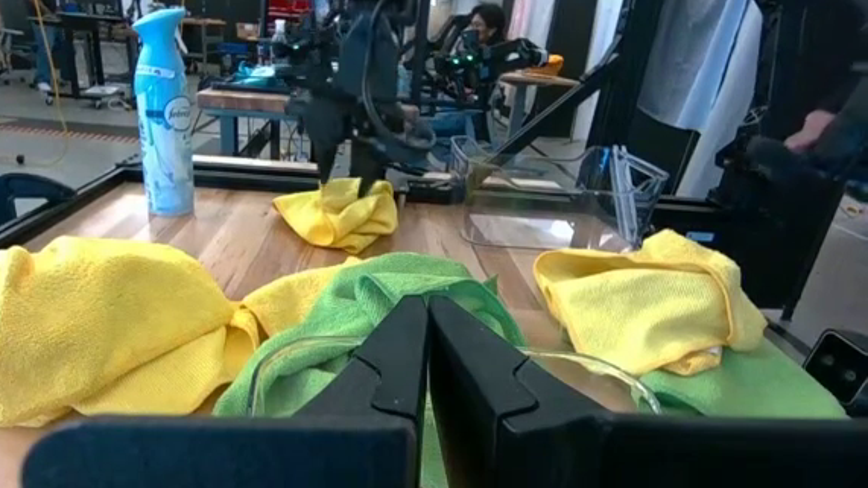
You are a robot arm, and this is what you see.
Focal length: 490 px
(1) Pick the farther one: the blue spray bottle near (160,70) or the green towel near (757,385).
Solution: The blue spray bottle.
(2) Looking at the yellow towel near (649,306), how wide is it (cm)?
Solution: Approx. 13.7 centimeters.
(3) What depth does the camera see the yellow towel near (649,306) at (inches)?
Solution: Approx. 14.9 inches.
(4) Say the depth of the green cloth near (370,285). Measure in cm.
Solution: Approx. 35.4 centimeters.
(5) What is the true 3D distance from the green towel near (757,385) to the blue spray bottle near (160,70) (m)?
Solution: Approx. 0.645 meters.
